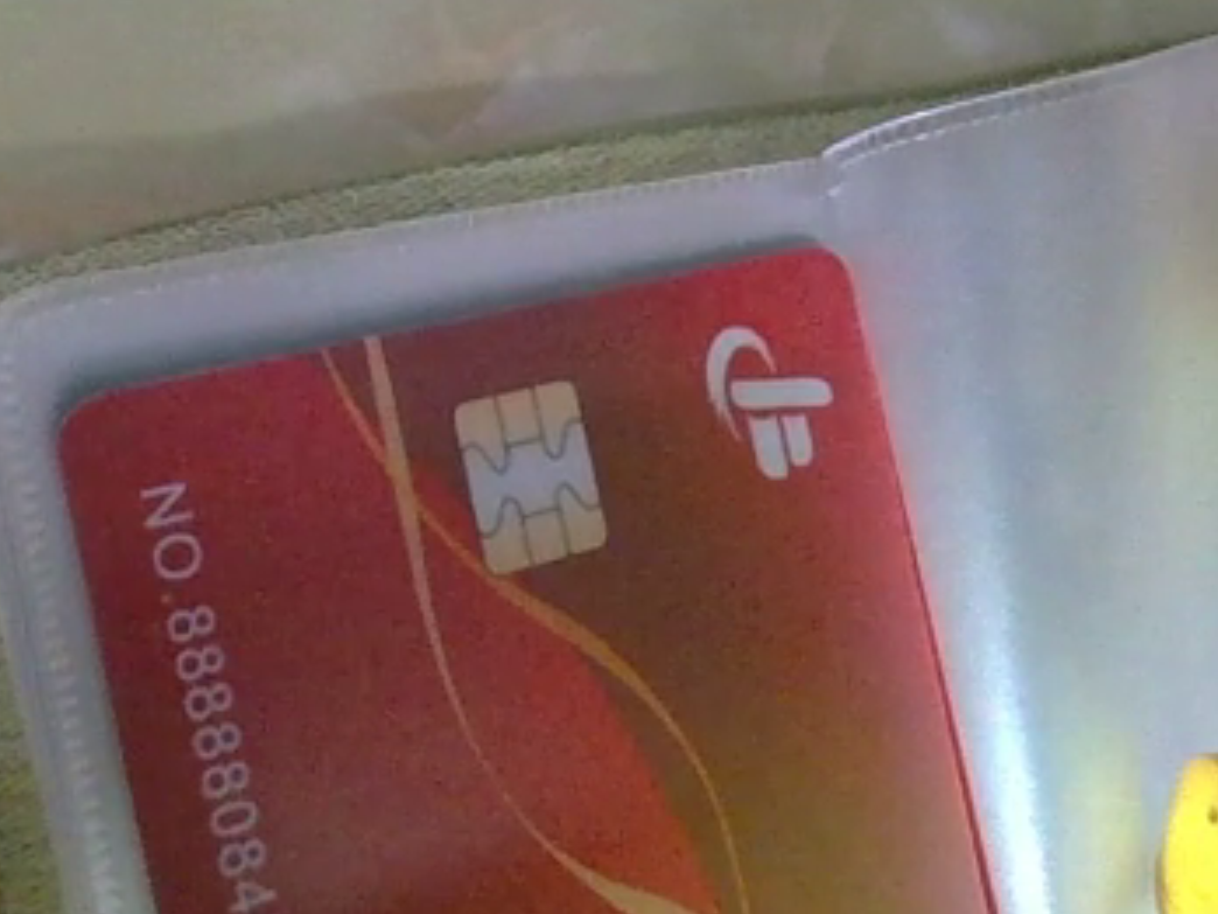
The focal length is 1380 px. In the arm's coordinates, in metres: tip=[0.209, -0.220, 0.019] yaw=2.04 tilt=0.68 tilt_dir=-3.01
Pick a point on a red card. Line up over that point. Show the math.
Red card: at (519, 768)
Going straight down, the gripper lands at: (568, 740)
Error right in the image ≈ -0.005 m
Error up in the image ≈ -0.001 m
Image right, in the arm's axes = (cos(yaw), sin(yaw)) = (cos(2.04), sin(2.04)) = (-0.452, 0.892)
Image up, in the arm's axes = (-sin(yaw), cos(yaw)) = (-0.892, -0.452)
Move = error right × image right + error up × image up = -0.005 × (-0.452, 0.892) + (-0.001) × (-0.892, -0.452) = (0.003, -0.004) m
Goal = tip + move = (0.209, -0.220) + (0.003, -0.004) = (0.212, -0.224) m
Length of the move = √(0.003² + (-0.004)²) = 0.005 m
Lined up before the move (within 0.02 m)? 0.005 < 0.02, so yes
